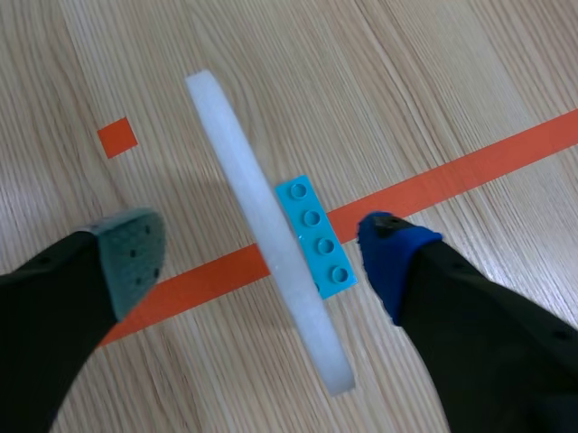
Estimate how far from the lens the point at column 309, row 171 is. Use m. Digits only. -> 0.215
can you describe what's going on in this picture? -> a gripper with two dark fingers, one tipped in teal and the other in blue, is over a light wood-grain surface. between the fingers there's a long white bar and a bright blue toy brick with a single row of studs. an orange-red stripe runs diagonally across the surface, with a small square of the same colour off to one side.
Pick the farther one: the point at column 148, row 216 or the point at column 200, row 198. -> point at column 200, row 198
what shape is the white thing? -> it's a long, thin, straight bar.
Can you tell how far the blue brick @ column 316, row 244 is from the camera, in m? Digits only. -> 0.199
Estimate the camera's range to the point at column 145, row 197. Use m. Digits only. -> 0.213
